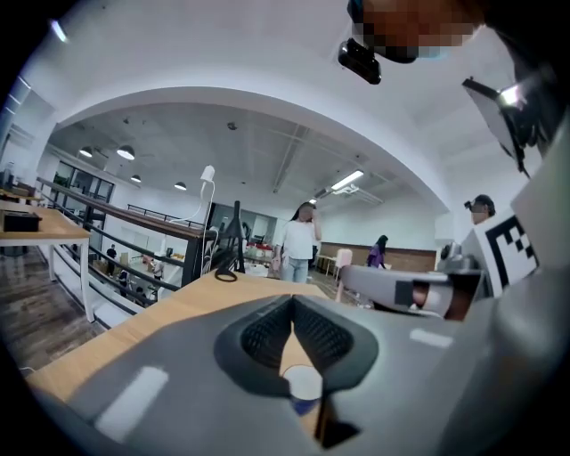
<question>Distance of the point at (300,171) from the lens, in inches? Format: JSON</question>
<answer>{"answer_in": 163.6}</answer>
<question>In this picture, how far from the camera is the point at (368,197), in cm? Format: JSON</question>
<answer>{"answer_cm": 348.2}</answer>
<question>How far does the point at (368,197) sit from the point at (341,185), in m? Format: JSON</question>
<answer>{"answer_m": 0.917}</answer>
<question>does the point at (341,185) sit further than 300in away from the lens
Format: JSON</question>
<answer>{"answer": false}</answer>
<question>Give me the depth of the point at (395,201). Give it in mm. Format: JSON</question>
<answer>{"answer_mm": 3088}</answer>
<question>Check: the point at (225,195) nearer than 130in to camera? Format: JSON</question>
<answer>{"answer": false}</answer>
